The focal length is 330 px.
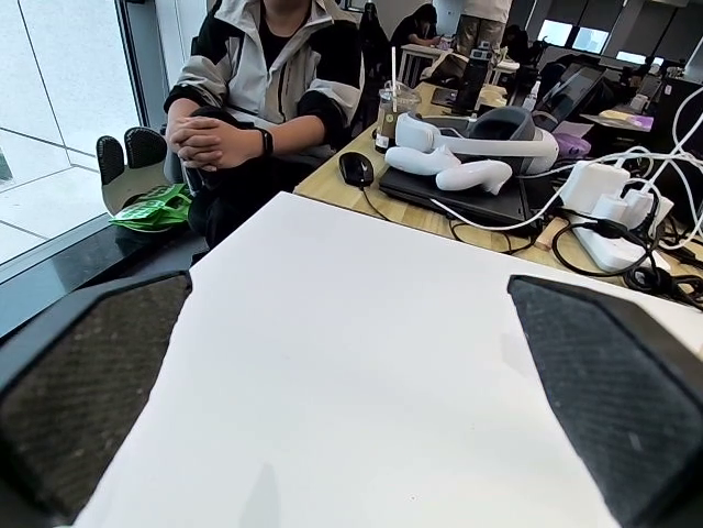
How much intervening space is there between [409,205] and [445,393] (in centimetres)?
35.7

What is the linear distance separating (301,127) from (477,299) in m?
0.637

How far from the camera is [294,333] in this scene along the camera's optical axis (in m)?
0.307

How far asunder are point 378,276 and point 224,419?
8.66 inches

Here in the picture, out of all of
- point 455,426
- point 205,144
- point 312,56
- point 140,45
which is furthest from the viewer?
point 140,45

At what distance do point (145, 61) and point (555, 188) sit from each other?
56.05 inches

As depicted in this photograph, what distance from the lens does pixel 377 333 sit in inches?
12.60

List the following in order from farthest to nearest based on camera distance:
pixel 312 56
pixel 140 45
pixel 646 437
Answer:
pixel 140 45, pixel 312 56, pixel 646 437

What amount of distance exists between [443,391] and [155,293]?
25.5 centimetres

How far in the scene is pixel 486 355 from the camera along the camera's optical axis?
31.6cm

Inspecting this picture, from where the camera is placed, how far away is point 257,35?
84.0 cm

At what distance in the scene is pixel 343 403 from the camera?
25.9 centimetres

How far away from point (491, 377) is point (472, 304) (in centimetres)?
9.7

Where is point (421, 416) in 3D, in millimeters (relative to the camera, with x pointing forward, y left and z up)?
(259, -55, -110)

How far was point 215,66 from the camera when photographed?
88.0cm

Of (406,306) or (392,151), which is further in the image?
(392,151)

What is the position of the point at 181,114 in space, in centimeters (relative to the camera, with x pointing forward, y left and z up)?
(79.7, 40.3, 38.0)

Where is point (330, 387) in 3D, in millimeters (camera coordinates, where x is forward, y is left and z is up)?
(268, 17, -91)

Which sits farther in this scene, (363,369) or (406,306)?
(406,306)

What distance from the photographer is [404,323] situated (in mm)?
334

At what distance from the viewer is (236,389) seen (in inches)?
10.05

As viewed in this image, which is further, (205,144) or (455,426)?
(205,144)

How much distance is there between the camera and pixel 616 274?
0.459 m
